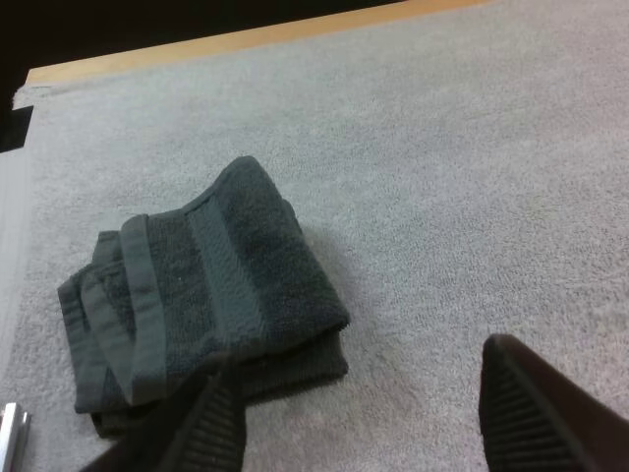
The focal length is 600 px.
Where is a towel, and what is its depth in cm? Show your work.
Location: (219, 274)
Edge pixels: (65, 330), (315, 260)
Size in the image = √((315 − 65)² + (330 − 260)²) = 260 px
True size ≈ 16.0 cm
Depth = focal length × true size / size in the image = 600 × 16.0 / 260 = 36.9 cm
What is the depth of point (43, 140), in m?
0.542
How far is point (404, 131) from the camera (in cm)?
50.2
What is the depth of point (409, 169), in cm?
46.8
